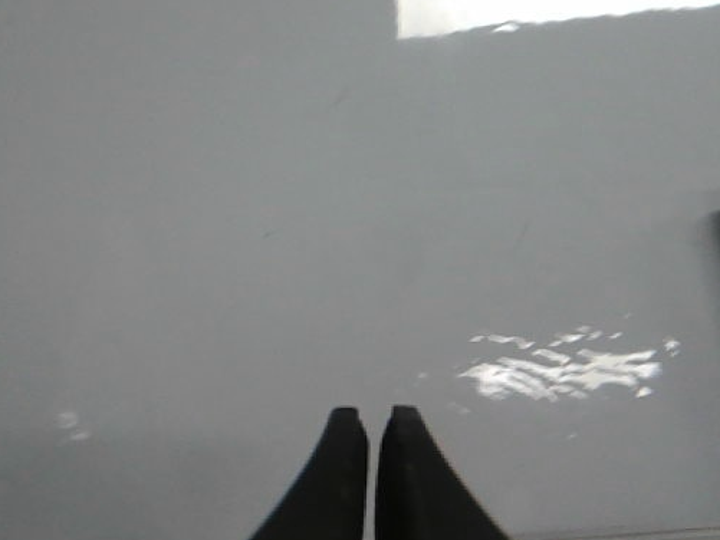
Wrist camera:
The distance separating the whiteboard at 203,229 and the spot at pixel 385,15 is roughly thirteen centimetres.
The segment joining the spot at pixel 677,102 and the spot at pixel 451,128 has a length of ten centimetres.
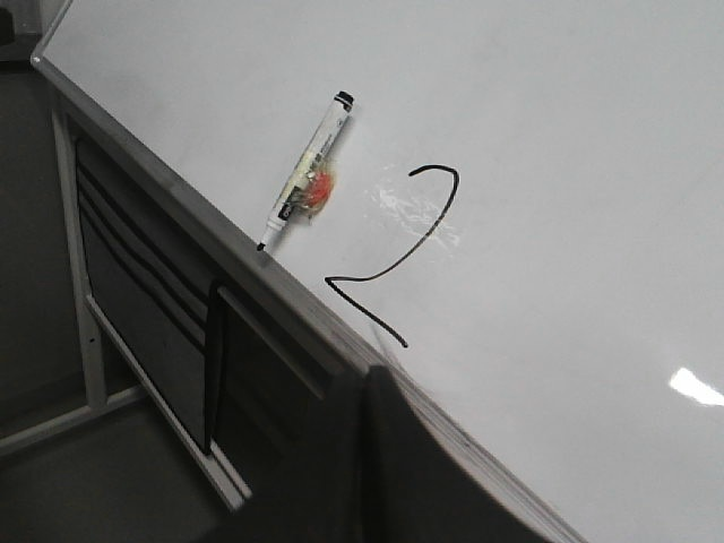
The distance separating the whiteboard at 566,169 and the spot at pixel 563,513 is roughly nineteen centimetres.
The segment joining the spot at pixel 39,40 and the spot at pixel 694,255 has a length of eighty-nine centimetres.
